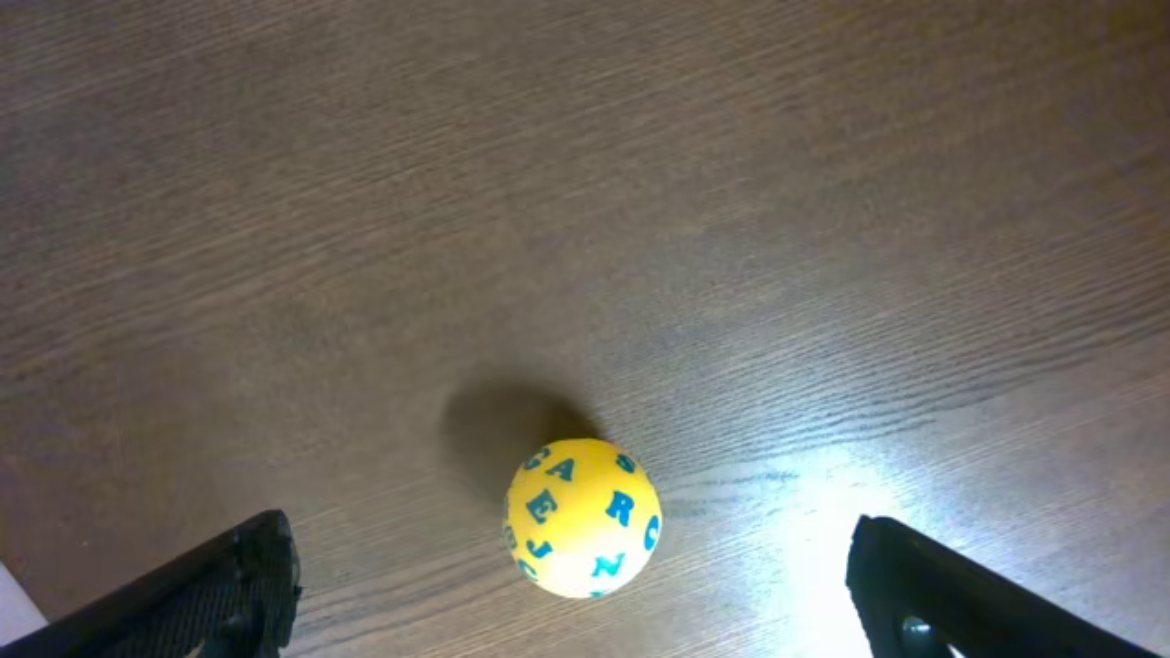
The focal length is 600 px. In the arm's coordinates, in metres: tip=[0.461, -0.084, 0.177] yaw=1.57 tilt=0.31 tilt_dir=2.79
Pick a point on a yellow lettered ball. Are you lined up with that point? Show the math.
Yellow lettered ball: at (582, 510)
Where the gripper would land: (538, 349)
Error right in the image: about 0.015 m
Error up in the image: about -0.053 m
Image right, in the arm's axes = (cos(yaw), sin(yaw)) = (cos(1.57), sin(1.57)) = (0.001, 1.000)
Image up, in the arm's axes = (-sin(yaw), cos(yaw)) = (-1.000, 0.001)
Move = error right * image right + error up * image up = 0.015 * (0.001, 1.000) + (-0.053) * (-1.000, 0.001) = (0.053, 0.015) m
New position = tip + move = (0.461, -0.084) + (0.053, 0.015) = (0.514, -0.069) m
Length of the move = sqrt(0.053^2 + 0.015^2) = 0.055 m
Lined up (within 0.02 m)? 0.055 >= 0.02, so no
